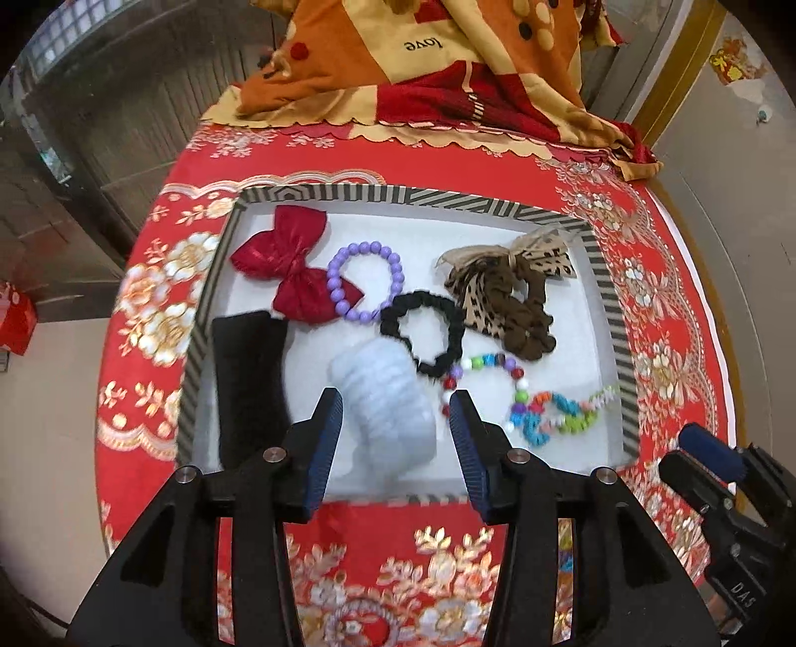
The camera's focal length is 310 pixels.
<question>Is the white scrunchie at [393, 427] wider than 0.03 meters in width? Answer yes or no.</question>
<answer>Yes.</answer>
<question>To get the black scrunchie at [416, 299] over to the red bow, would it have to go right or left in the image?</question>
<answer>Left.</answer>
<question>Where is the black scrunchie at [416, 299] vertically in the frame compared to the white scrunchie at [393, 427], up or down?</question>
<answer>Up.</answer>
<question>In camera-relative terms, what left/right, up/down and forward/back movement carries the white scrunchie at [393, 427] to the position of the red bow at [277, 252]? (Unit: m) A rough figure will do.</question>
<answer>Left by 0.09 meters; up by 0.11 meters; forward by 0.05 meters.</answer>
